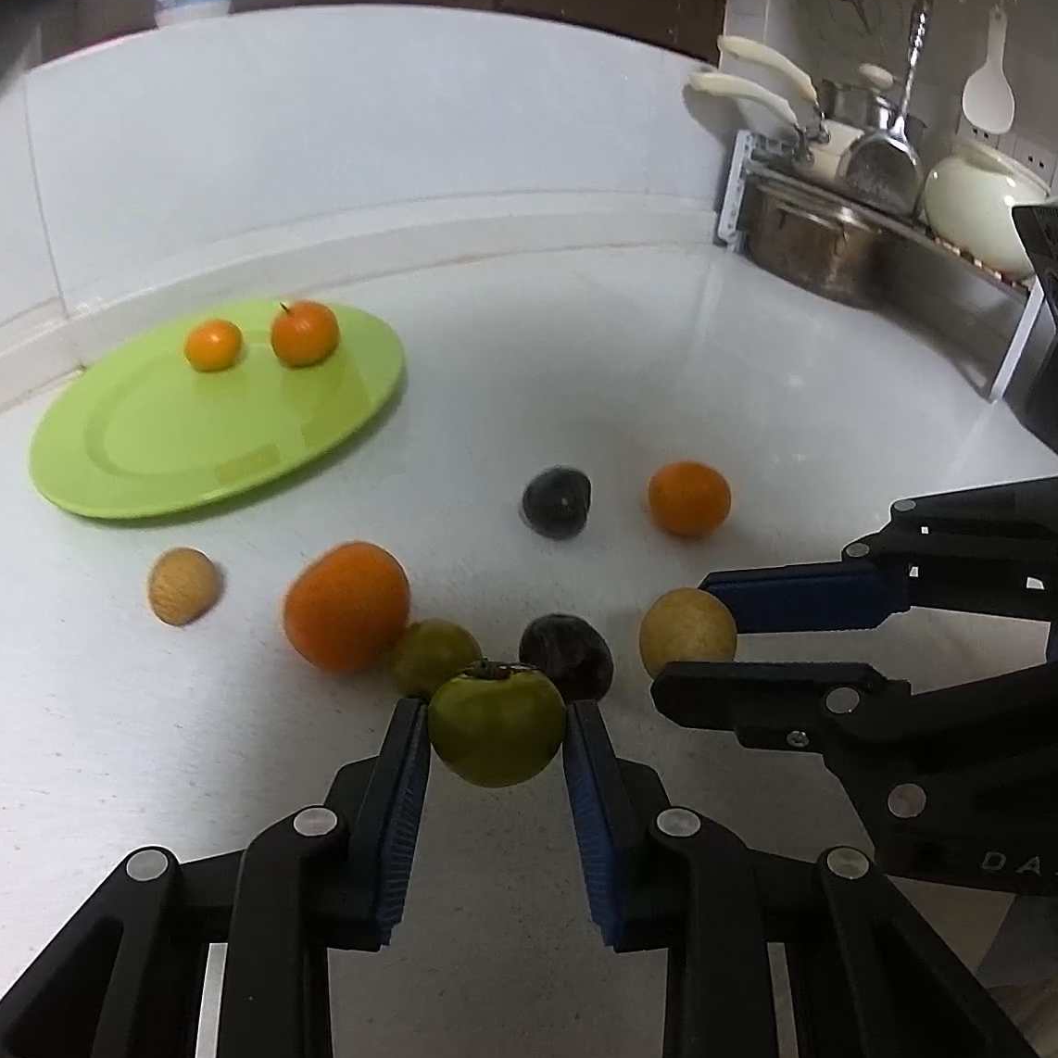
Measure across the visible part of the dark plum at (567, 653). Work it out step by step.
Real size ≈ 3.0 cm
Endpoints: (532, 622), (608, 689)
Size in pixels = √((608 - 532)² + (689 - 622)²) = 101 px
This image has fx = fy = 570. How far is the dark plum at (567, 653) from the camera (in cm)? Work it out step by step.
Depth = focal length × real size / size in pixels = 570 × 3.0 / 101 = 16.9 cm
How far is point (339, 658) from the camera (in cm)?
16.1
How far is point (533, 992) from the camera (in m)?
0.117
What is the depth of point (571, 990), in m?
0.117
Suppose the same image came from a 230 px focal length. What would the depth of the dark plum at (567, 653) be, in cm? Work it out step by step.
Depth = focal length × real size / size in pixels = 230 × 3.0 / 101 = 6.8 cm
